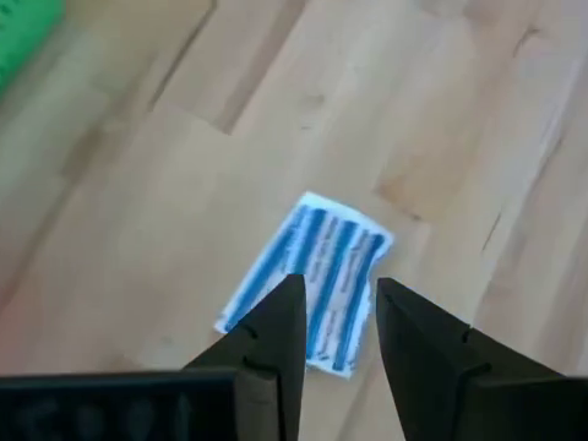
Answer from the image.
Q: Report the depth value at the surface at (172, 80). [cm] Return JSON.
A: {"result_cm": 22.5}
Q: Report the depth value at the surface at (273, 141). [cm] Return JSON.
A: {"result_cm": 22.8}
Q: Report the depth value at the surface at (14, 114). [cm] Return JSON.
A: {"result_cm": 21.2}
